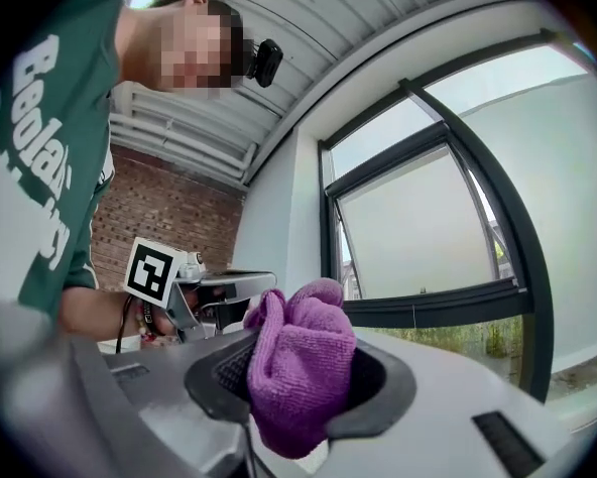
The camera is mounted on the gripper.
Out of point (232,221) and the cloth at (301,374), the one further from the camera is point (232,221).
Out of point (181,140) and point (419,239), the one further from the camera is point (181,140).
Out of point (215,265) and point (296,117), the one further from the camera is point (215,265).
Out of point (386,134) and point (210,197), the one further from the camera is point (210,197).
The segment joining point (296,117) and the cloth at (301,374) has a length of 163.7 cm.
